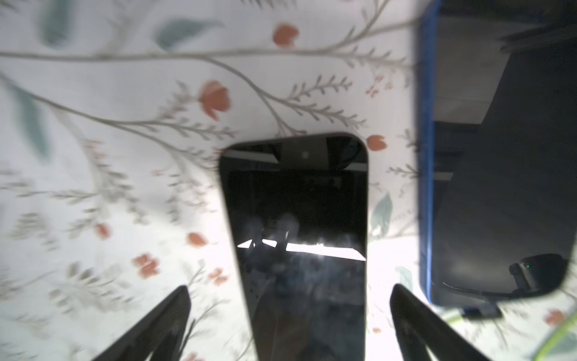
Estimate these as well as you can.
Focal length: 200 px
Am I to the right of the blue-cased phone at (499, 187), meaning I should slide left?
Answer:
No.
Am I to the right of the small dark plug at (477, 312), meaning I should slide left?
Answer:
No.
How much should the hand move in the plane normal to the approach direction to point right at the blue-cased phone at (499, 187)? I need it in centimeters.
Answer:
Move 9.9 centimeters to the right and 4.3 centimeters up.
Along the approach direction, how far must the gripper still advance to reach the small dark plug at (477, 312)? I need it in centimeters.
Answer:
Still 1.1 centimeters.
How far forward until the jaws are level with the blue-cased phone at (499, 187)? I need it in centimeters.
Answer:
Approximately 2.0 centimeters.
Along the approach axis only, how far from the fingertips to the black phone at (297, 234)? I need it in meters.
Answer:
0.026 meters ahead.
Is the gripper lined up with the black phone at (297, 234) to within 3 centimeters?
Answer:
Yes.
